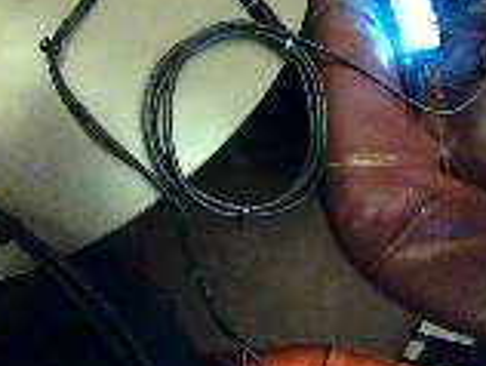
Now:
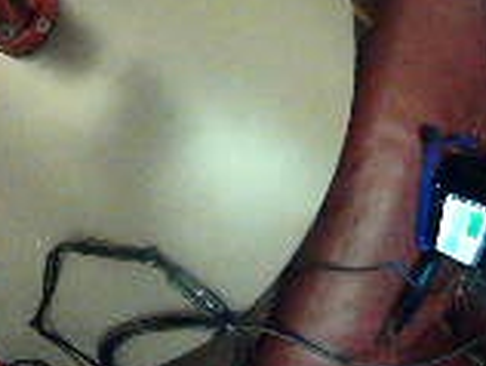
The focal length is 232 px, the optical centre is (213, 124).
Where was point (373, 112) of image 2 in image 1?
out of view
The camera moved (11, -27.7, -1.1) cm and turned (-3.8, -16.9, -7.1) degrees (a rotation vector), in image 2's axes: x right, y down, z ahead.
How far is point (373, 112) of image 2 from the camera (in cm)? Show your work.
In image 1: out of view, so can't triangulate
Estimated depth ~ 19.8 cm
